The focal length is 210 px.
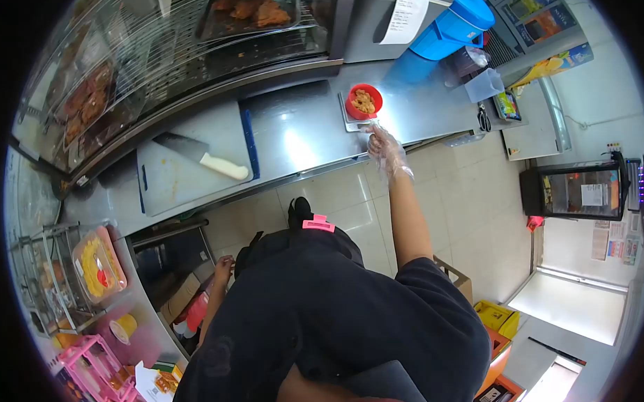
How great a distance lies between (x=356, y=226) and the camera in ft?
4.587

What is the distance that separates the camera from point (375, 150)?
0.495m

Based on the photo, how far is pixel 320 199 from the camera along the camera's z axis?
145.4 centimetres

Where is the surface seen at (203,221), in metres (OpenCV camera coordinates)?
(-0.780, 0.131, 1.244)

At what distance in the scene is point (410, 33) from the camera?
0.359 m

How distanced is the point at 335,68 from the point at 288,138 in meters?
0.225

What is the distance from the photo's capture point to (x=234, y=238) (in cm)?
131.9

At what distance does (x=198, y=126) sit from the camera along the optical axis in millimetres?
480

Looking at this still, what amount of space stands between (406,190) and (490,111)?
0.720 m

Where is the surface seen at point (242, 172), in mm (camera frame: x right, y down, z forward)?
(-186, -66, 472)

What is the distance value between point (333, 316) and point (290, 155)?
45.1 cm

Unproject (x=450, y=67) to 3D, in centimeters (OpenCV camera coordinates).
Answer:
(50.4, -53.7, 61.6)

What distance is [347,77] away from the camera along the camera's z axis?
0.614 meters

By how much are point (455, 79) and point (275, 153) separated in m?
0.777

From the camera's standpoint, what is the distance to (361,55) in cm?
51.7

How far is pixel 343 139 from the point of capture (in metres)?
0.596

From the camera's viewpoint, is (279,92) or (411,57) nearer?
(279,92)

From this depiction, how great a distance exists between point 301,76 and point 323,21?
155mm

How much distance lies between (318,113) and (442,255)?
1554 mm

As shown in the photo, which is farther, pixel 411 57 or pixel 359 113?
pixel 411 57
